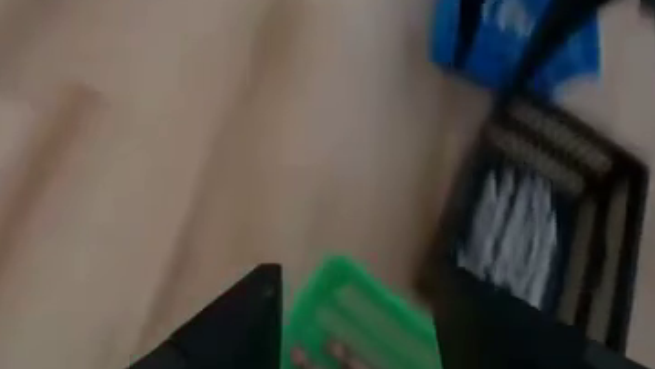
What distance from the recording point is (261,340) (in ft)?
0.264

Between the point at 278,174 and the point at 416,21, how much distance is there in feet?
0.597

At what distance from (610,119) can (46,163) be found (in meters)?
0.409

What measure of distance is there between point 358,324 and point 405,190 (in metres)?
0.108

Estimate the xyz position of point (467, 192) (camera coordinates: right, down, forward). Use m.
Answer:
(0.088, 0.005, 0.375)

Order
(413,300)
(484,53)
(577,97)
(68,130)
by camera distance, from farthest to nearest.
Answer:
1. (577,97)
2. (484,53)
3. (413,300)
4. (68,130)

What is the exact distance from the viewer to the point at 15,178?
286 millimetres

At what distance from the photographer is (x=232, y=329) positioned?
0.077 m

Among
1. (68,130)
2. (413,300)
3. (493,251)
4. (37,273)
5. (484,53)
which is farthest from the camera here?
(484,53)

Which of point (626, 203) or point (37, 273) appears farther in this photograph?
point (626, 203)

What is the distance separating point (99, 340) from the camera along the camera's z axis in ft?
0.874

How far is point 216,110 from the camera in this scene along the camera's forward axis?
1.134 feet

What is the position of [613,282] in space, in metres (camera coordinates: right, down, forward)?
(0.160, 0.055, 0.333)

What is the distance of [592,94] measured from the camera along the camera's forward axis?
479mm

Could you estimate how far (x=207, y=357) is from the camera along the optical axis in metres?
0.069

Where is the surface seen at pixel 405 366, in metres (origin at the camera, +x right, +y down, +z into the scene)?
(0.038, 0.089, 0.289)

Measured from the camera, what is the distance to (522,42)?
380 mm

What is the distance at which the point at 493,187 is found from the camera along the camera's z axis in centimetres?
38.4

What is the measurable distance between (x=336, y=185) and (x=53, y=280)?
162 mm

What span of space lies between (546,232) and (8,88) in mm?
327

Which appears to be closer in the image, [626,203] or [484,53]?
[626,203]

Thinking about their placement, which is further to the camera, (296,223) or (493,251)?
(493,251)

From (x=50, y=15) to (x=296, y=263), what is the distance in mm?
200
